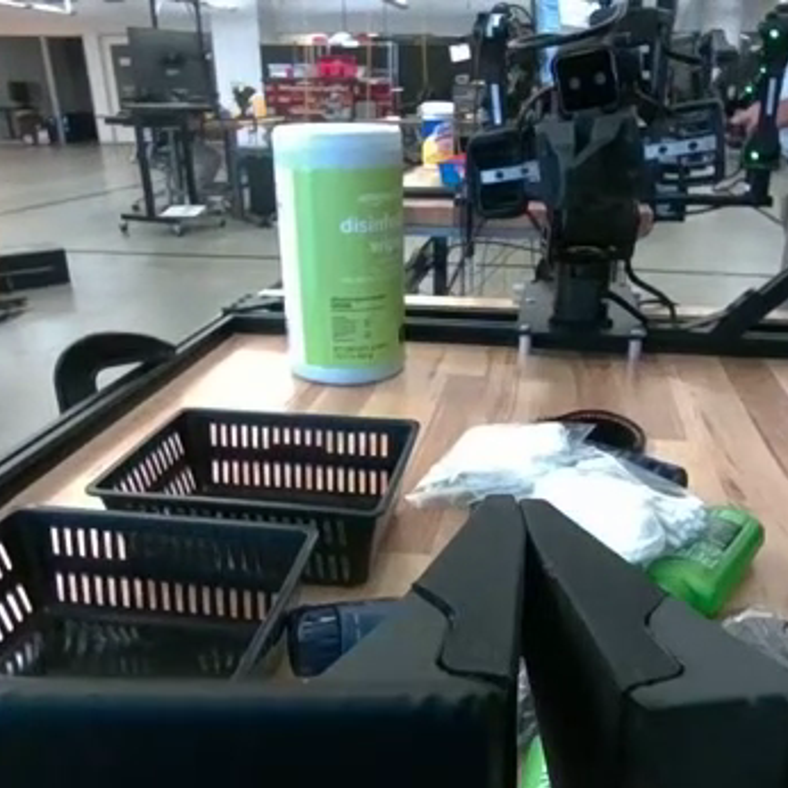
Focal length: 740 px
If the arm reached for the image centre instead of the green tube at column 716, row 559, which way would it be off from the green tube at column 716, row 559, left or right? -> left
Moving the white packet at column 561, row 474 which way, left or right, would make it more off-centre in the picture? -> right
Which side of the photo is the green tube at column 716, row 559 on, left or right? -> right
